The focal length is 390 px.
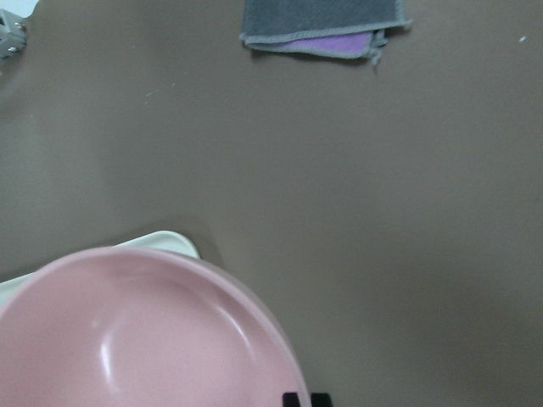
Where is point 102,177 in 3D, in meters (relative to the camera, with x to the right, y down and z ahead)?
(-0.173, -0.025, 0.398)

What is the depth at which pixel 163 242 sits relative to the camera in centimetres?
37.9

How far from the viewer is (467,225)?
1.007 feet

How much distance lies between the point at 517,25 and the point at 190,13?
27.0 cm

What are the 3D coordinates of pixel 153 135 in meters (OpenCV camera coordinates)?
(-0.115, -0.065, 0.379)

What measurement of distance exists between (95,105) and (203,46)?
129 mm

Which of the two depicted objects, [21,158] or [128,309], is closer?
[128,309]

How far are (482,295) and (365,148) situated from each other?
0.147 metres

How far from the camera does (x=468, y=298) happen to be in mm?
309

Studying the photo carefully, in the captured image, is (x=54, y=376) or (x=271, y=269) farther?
(x=271, y=269)

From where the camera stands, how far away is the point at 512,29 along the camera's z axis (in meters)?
0.290

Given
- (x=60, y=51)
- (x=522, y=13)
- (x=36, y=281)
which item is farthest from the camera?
(x=60, y=51)

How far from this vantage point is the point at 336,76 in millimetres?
328

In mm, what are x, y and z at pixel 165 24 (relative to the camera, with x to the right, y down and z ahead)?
(-101, -167, 368)

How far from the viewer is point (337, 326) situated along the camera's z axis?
340 millimetres

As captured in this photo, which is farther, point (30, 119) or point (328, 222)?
point (30, 119)

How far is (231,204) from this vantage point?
36.1 centimetres

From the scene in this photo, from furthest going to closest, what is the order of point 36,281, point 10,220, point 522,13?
point 10,220 > point 522,13 > point 36,281

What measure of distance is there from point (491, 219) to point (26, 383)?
31.7 cm

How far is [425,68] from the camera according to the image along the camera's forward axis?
309mm

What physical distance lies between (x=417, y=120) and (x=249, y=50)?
0.516 feet

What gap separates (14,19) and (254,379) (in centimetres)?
42.8

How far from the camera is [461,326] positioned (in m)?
0.312
